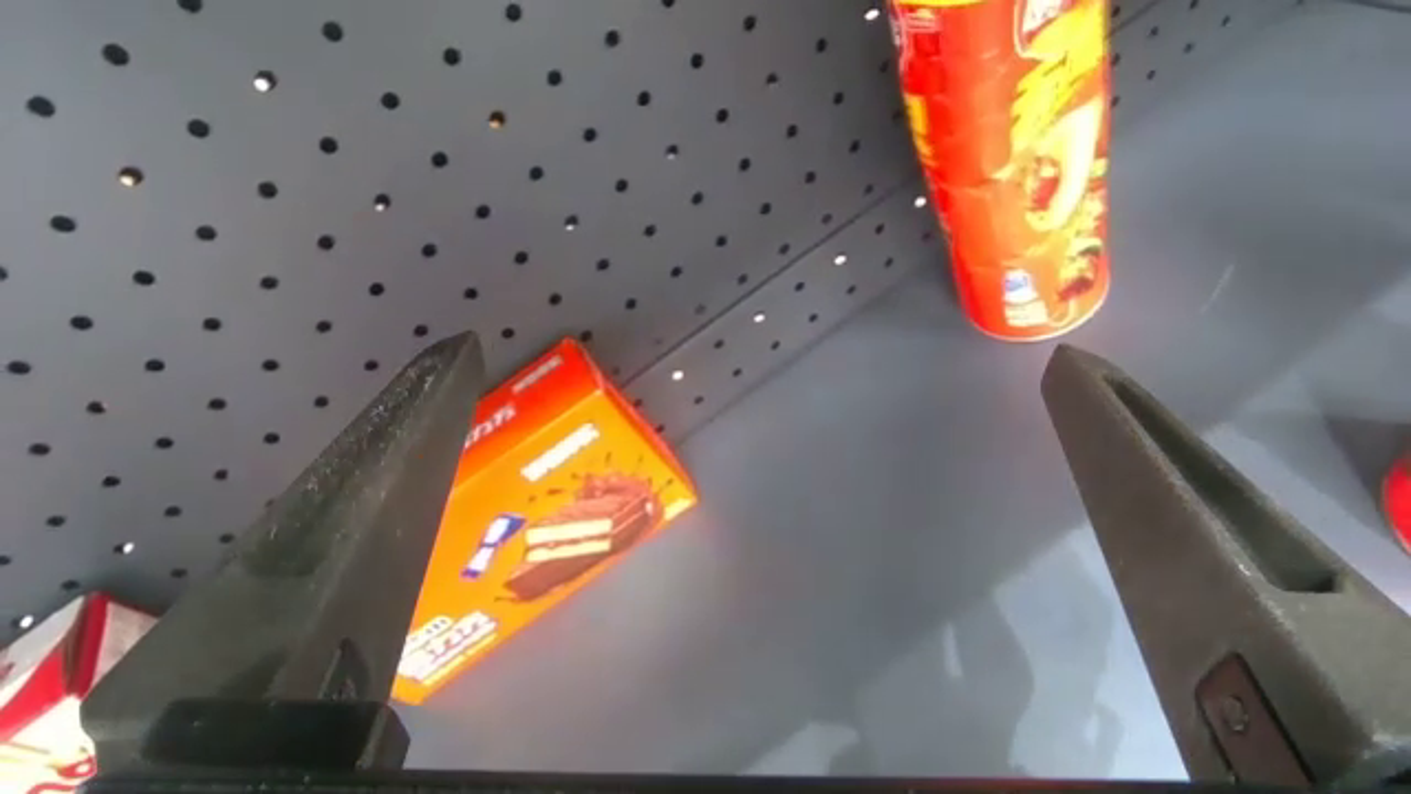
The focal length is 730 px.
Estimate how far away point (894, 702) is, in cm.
26.8
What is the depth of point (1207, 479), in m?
0.09
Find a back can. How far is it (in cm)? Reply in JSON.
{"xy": [1004, 155], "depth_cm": 25.9}
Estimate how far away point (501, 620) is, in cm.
34.2
